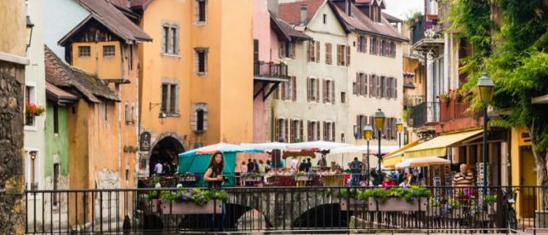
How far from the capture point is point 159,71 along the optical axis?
74.7 meters

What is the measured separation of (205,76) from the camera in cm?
7743

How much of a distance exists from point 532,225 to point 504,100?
4.85 m

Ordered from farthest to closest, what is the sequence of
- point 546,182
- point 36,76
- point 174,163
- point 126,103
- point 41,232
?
point 174,163
point 126,103
point 36,76
point 546,182
point 41,232

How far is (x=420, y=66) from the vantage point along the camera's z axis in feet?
251

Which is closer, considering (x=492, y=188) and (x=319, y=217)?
(x=492, y=188)

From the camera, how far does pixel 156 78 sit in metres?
74.5

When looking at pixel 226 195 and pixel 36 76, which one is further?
pixel 36 76

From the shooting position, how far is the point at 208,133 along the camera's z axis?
254ft

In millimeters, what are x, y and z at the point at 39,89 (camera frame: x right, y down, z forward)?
(-7036, -830, 45877)

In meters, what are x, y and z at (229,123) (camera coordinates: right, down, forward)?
(-2.27, 0.32, 77.45)

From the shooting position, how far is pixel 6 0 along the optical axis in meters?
24.9

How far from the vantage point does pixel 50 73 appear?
52.2m

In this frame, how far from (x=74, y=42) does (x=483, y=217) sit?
34.2 meters

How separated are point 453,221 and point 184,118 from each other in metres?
48.6

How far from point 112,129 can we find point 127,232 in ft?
97.6

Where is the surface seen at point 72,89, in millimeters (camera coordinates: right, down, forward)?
(-6899, -948, 52376)

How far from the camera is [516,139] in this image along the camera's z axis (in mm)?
40726

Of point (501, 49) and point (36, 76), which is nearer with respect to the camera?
point (501, 49)

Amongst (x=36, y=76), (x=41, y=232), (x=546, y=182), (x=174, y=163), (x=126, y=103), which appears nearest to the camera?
(x=41, y=232)

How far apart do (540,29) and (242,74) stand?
4241cm

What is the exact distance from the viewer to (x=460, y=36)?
43.8 meters

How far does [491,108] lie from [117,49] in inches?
957
